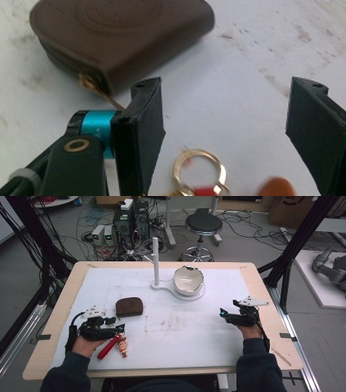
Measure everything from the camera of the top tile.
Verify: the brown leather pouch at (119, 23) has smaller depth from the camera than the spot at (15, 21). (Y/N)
Y
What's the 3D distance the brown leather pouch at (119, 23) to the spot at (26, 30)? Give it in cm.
7.9
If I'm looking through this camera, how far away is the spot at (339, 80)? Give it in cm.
20.2
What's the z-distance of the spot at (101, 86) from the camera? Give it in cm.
14.7
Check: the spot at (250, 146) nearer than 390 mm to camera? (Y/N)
Y
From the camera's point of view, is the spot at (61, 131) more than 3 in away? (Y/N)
Y
